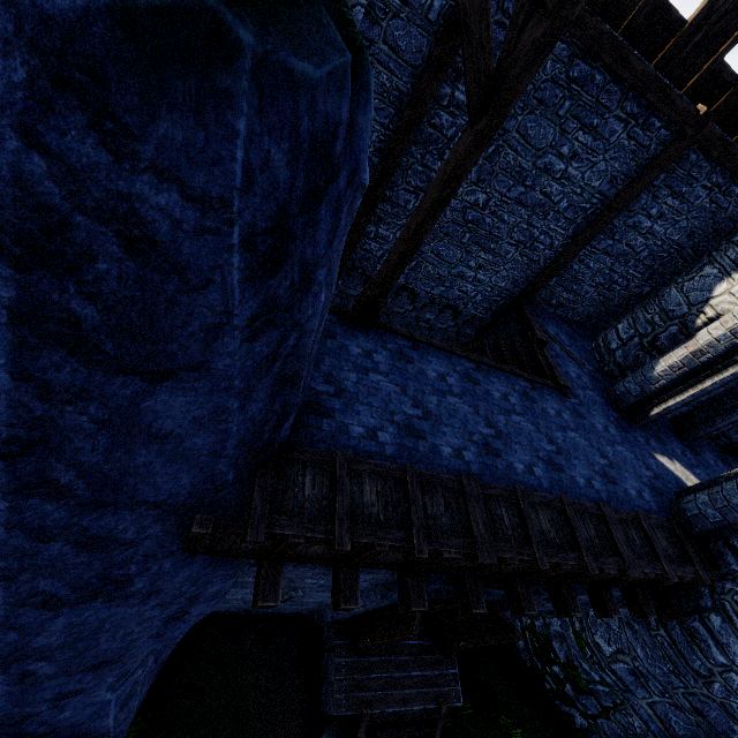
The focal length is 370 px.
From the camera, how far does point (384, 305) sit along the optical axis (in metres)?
6.09

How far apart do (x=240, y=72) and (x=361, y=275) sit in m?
7.87

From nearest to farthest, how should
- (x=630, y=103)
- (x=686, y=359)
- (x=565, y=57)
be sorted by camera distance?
(x=565, y=57), (x=630, y=103), (x=686, y=359)

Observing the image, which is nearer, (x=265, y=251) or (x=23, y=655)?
(x=265, y=251)

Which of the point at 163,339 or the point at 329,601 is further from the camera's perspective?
the point at 329,601

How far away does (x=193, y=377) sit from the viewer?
286 cm

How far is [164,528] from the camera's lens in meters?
3.61

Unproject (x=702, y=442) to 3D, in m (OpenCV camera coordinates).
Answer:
(9.42, 2.07, 10.41)

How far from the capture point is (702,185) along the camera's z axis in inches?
326

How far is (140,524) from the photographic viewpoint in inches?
134

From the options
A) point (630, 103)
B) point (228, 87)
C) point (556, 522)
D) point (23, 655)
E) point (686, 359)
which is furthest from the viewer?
point (686, 359)

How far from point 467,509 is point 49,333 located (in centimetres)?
483

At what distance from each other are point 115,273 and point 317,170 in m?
1.57

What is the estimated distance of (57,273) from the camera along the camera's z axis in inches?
80.8

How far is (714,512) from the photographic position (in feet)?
22.6

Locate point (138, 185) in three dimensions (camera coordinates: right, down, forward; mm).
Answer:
(-1247, -997, 2000)

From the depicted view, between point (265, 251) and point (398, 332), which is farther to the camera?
point (398, 332)

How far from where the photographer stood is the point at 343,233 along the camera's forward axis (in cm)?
367

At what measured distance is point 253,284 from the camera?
274 cm

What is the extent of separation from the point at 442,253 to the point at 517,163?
2462 millimetres

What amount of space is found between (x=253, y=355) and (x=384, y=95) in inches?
247

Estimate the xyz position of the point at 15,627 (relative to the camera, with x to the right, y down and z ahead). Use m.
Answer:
(-3.15, 2.31, 3.29)

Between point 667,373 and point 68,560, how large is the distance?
35.3 ft
